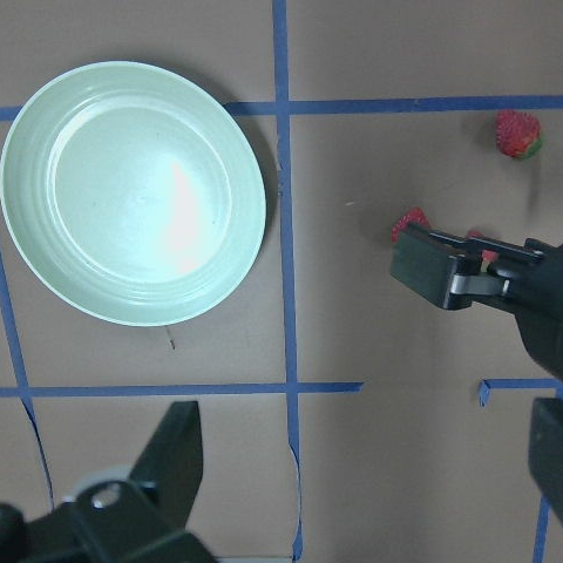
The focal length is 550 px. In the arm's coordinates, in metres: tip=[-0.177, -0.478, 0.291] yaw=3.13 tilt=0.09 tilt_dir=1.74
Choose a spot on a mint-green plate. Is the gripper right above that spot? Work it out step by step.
Mint-green plate: at (131, 184)
Going straight down, the gripper lands at: (341, 222)
Gap right in the image: about -0.161 m
Gap up in the image: about 0.033 m
Image right, in the arm's axes = (cos(yaw), sin(yaw)) = (cos(3.13), sin(3.13)) = (-1.000, 0.012)
Image up, in the arm's axes = (-sin(yaw), cos(yaw)) = (-0.012, -1.000)
Move = gap right * image right + gap up * image up = -0.161 * (-1.000, 0.012) + 0.033 * (-0.012, -1.000) = (0.161, -0.035) m
New position = tip + move = (-0.177, -0.478) + (0.161, -0.035) = (-0.016, -0.513) m
Distance to move = sqrt(0.161^2 + (-0.035)^2) = 0.165 m
Lined up (within 0.02 m)? 0.165 >= 0.02, so no
